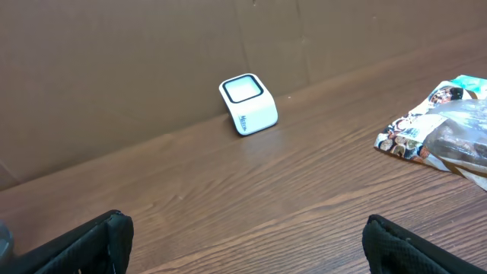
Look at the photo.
**how big is the white label near (427, 122) lengthwise**
Maybe 54 mm.

